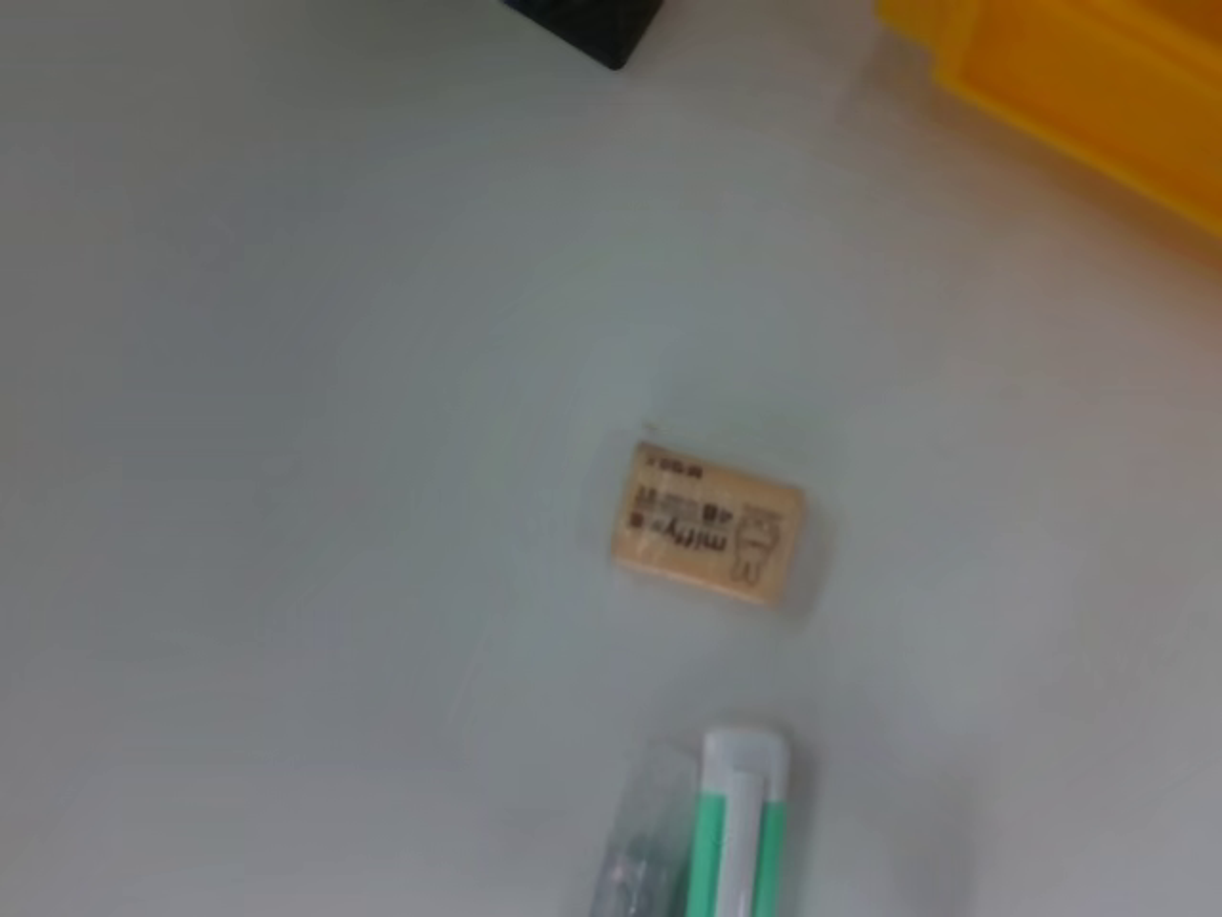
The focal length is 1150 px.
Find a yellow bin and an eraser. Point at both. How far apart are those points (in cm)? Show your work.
Yellow bin: pixel (1114, 81), depth: about 17.2 cm
Eraser: pixel (701, 524), depth: about 20.6 cm
Gap in the image plane: about 8.9 cm
Depth gap = 20.6 - 17.2 = 3.4 cm
Straight-line distance = sqrt(gap in the image plane^2 + depth gap^2) = sqrt(8.9^2 + 3.4^2) = 9.5 cm
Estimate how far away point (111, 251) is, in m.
0.225
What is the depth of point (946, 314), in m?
0.219
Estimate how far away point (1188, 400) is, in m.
0.216
